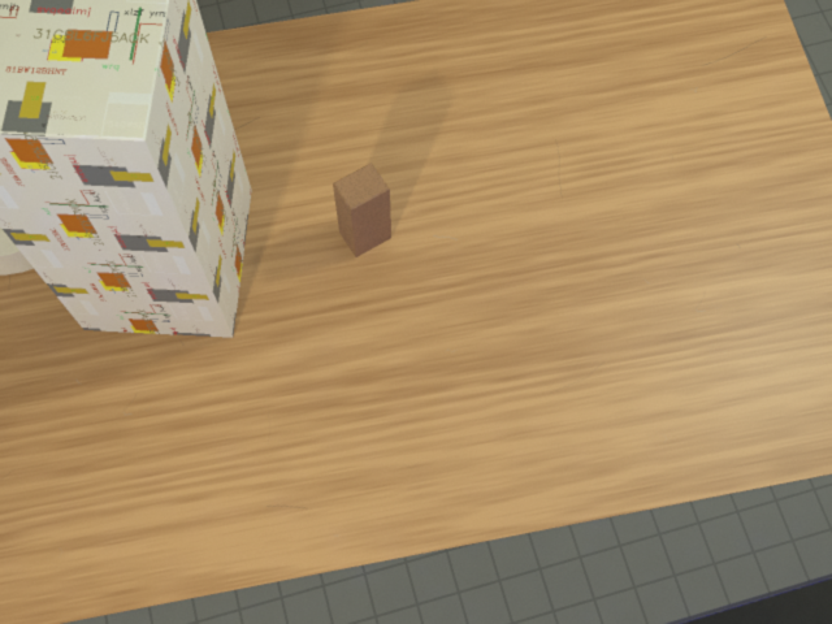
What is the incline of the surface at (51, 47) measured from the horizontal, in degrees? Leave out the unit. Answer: 0
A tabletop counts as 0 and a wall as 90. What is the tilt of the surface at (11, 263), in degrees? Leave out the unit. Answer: 90
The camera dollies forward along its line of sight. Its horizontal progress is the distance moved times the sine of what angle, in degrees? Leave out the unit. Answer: 22
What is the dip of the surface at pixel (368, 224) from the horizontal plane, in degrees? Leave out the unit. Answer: 90
